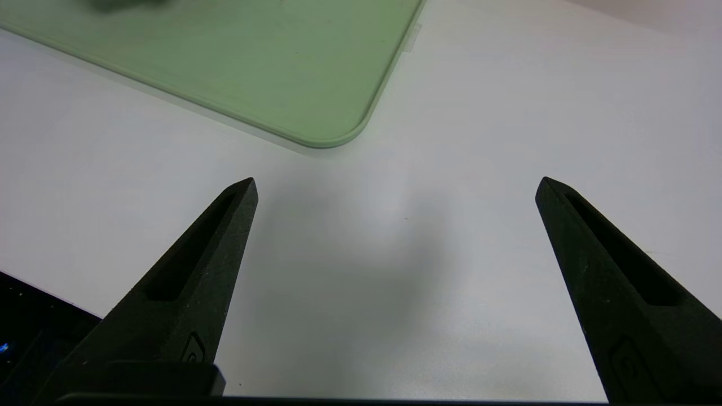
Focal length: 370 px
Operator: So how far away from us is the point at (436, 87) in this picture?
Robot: I'd estimate 27.0 centimetres.
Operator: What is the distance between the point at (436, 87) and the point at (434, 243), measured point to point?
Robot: approx 12.0 centimetres
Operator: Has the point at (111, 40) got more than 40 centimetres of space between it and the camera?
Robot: No.
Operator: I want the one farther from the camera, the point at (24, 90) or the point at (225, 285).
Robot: The point at (24, 90), by depth.
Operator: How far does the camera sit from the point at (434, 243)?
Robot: It's about 22.8 centimetres away.
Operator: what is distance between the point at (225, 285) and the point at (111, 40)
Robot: Just about 27.5 centimetres.
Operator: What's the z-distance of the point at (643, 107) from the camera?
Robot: 27.2 centimetres or so.
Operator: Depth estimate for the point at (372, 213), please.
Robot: Approximately 23.4 centimetres.
